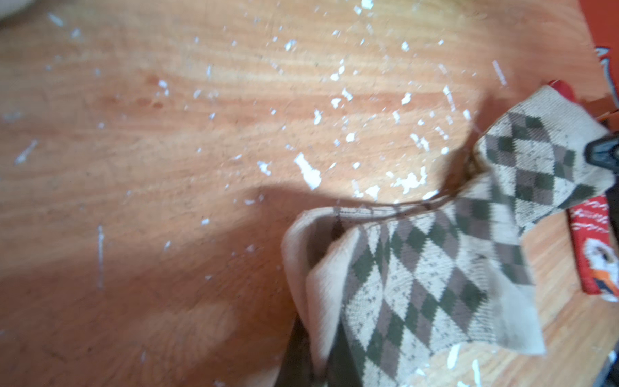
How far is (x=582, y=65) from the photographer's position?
0.352 meters

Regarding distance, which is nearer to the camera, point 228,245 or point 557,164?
point 228,245

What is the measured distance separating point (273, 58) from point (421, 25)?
0.487ft

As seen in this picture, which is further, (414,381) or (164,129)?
(414,381)

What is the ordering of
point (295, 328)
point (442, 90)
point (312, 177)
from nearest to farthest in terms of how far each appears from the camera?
1. point (295, 328)
2. point (312, 177)
3. point (442, 90)

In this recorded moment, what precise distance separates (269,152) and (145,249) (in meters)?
0.066

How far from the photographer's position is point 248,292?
0.344 feet

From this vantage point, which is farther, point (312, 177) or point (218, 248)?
point (312, 177)

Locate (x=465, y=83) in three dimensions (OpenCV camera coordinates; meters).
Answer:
(0.144, -0.095, 0.204)

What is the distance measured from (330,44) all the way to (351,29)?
24 millimetres

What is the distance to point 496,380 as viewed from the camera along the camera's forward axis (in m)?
0.155

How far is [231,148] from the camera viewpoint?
0.370 feet

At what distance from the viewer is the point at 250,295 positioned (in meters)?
0.105

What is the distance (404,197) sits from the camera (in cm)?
15.1

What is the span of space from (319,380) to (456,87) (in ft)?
0.750

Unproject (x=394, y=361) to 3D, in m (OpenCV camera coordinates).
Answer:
(0.047, 0.085, 0.124)

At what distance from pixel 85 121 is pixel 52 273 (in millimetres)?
53

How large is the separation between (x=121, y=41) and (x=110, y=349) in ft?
0.381

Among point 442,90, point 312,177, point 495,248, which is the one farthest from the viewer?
point 442,90

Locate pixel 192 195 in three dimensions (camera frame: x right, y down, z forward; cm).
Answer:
(-5.1, 0.1, 10.3)

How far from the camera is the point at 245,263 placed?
107mm

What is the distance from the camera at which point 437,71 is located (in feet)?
0.625

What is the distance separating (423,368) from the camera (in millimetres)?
134
